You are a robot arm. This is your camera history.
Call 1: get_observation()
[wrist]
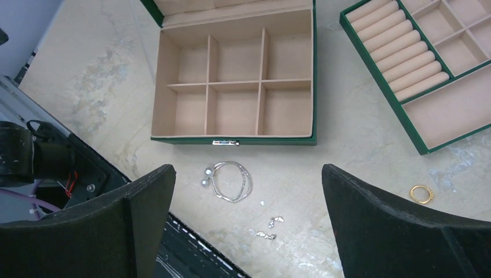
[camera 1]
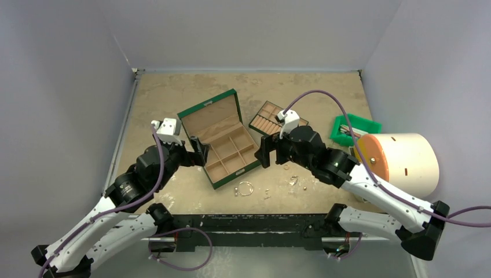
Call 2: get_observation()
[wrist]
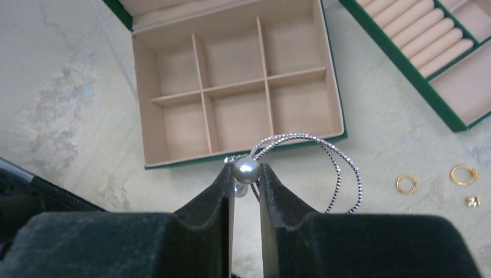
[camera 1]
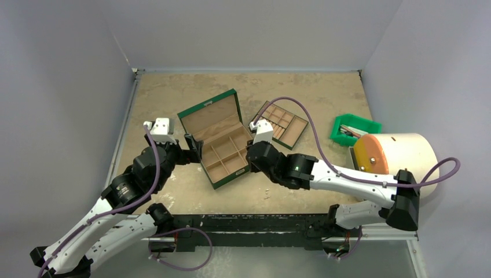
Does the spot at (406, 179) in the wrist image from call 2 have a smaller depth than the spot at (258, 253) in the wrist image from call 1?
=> yes
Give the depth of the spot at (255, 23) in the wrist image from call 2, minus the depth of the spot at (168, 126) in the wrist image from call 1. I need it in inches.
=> -2.9
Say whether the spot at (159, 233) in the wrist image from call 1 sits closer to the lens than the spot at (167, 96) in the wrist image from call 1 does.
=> yes
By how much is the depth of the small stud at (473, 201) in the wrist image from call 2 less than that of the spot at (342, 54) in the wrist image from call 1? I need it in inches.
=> 3.0
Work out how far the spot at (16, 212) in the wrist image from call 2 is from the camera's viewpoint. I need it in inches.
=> 12.8
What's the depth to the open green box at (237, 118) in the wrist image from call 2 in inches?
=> 13.0
